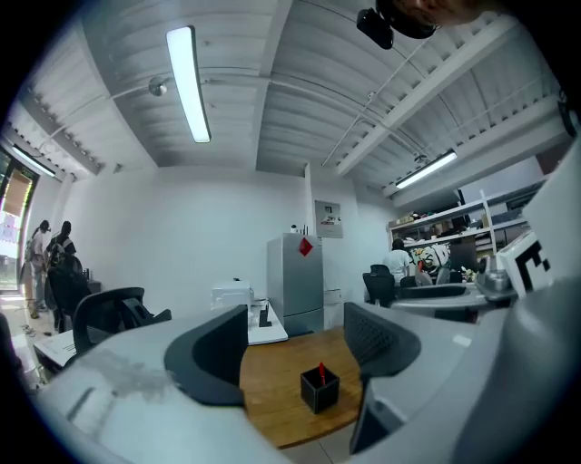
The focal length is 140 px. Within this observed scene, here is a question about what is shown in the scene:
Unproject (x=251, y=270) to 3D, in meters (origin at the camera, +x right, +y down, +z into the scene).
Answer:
(-0.582, 0.463, 1.732)

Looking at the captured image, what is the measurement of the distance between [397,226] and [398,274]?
1403 mm

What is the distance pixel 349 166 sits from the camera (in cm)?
200.1

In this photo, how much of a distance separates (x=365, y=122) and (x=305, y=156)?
1.02 m

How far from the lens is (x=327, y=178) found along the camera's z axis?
2203 millimetres

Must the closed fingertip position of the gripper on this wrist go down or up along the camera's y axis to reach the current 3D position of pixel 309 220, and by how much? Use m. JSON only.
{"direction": "up", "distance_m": 0.278}

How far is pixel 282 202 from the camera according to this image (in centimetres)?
206.7

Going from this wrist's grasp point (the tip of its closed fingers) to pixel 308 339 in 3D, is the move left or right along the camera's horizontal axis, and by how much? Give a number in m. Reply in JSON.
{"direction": "right", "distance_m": 0.070}

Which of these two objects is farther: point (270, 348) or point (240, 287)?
point (240, 287)

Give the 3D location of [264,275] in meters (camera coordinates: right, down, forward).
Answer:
(-0.408, 0.542, 1.768)

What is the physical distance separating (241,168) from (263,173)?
375 millimetres

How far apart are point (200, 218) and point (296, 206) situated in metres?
1.42

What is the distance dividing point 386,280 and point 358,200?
172.1cm

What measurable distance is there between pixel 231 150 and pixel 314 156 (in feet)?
4.33

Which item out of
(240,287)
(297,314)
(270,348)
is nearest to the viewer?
(270,348)

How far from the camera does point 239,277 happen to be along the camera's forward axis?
1.67m

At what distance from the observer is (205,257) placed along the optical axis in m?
1.58

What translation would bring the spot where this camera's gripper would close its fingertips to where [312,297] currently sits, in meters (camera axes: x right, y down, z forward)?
(0.179, 0.611, 1.271)

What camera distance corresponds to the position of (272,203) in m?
2.01

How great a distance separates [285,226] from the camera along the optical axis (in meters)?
2.00

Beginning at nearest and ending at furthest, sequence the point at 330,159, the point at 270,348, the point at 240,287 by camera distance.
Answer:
the point at 270,348, the point at 240,287, the point at 330,159

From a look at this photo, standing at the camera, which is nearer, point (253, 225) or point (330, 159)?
point (253, 225)

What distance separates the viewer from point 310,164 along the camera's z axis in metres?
2.15

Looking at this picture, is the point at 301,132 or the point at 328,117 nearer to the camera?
the point at 328,117

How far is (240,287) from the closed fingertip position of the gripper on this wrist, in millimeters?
1064

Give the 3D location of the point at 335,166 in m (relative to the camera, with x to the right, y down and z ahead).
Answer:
(0.732, -1.265, 2.288)

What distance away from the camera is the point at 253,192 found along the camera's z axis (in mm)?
1954
